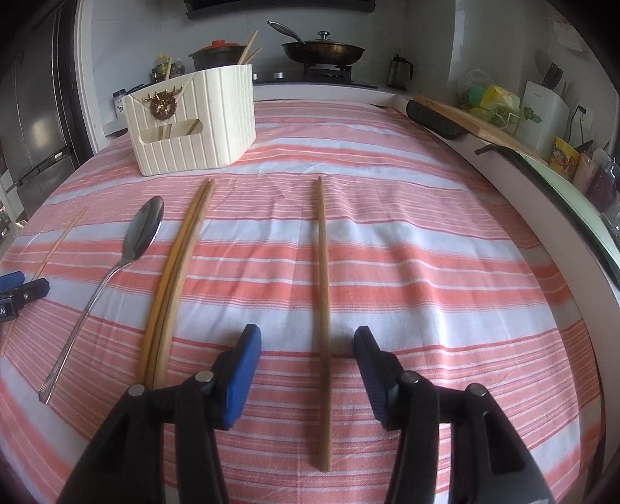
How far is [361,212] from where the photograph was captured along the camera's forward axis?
0.630 feet

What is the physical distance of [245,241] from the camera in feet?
0.552

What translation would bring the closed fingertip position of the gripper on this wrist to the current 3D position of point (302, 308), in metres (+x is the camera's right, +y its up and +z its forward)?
(-0.003, 0.013, 0.004)

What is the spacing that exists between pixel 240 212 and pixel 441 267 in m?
0.165

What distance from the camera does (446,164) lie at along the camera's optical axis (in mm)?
291

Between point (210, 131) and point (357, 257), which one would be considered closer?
point (357, 257)

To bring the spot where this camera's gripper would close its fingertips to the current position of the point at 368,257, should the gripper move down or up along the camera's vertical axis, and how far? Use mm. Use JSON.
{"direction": "up", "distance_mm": 43}

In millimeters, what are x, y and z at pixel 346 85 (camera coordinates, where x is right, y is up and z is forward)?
(125, 556, 565)

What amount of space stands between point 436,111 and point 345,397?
531mm

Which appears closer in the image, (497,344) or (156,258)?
(497,344)

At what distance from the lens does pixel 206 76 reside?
0.167 m

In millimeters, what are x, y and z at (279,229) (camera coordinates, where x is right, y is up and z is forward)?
(-20, 29, 177)

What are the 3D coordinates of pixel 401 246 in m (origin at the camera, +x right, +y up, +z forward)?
(0.070, 0.016, 0.165)

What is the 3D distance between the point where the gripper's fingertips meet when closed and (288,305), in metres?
0.019

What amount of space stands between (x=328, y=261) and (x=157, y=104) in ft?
0.836

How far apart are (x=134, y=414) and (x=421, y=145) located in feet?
1.512

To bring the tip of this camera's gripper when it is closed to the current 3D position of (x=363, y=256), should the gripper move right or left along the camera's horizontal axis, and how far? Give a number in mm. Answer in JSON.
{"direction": "right", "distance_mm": 38}

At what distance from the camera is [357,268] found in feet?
0.499

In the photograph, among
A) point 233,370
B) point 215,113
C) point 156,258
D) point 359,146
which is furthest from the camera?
point 359,146

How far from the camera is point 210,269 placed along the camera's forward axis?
0.494ft

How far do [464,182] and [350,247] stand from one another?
22.9 cm

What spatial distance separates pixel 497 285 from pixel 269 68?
4.155ft

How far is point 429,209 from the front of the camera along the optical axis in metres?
0.202

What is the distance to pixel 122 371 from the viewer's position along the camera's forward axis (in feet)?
0.320

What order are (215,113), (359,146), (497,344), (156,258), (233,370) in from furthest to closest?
(359,146)
(215,113)
(156,258)
(497,344)
(233,370)

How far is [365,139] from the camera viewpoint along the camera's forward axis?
1.047ft
